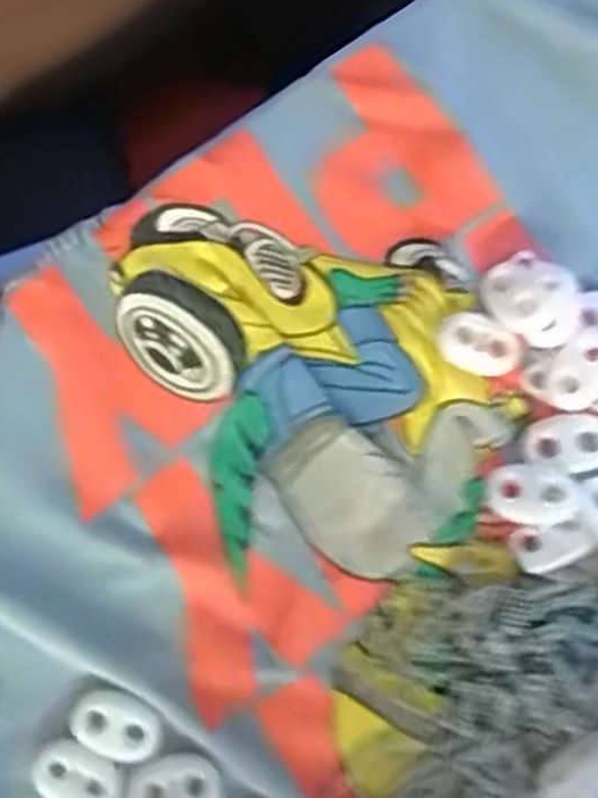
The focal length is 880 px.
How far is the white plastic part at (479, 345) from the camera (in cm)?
23.4
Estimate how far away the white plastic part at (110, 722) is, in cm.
22.0
